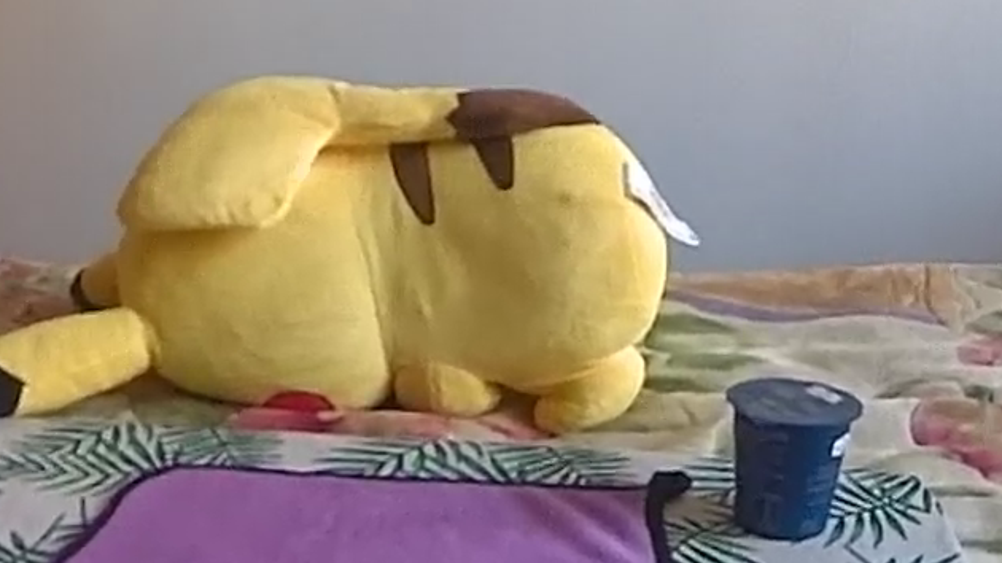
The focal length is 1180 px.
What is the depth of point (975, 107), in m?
1.604
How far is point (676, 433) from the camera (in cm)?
73.9
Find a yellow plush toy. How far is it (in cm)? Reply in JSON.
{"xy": [438, 248], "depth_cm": 74.3}
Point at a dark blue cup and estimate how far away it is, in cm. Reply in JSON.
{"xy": [791, 428], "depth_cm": 54.1}
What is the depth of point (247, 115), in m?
0.732
